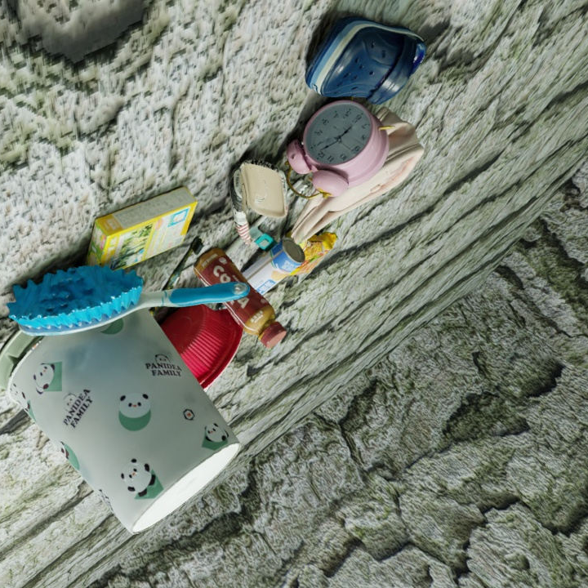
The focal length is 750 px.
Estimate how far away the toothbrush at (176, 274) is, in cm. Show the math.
Edge pixels: (201, 238), (150, 311)
Physical span across the line of sight ≈ 13.7 cm
Apparent span = √((201 − 150)² + (311 − 238)²) = 89 px
Depth = focal length × physical span ÷ apparent span = 750 × 13.7 ÷ 89 = 115.4 cm
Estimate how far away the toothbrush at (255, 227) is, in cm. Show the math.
Edge pixels: (234, 182), (234, 252)
Physical span across the line of sight ≈ 11.1 cm
Apparent span = 252 − 182 = 70 px
Depth = focal length × physical span ÷ apparent span = 750 × 11.1 ÷ 70 = 118.9 cm
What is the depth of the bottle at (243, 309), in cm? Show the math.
Edge pixels: (202, 253), (278, 343)
Physical span across the line of sight ≈ 18.1 cm
Apparent span = √((278 − 202)² + (343 − 253)²) = 118 px
Depth = focal length × physical span ÷ apparent span = 750 × 18.1 ÷ 118 = 115.0 cm
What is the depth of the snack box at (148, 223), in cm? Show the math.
Edge pixels: (88, 251), (195, 210)
Physical span across the line of sight ≈ 14.4 cm
Apparent span = √((195 − 88)² + (251 − 210)²) = 115 px
Depth = focal length × physical span ÷ apparent span = 750 × 14.4 ÷ 115 = 93.9 cm
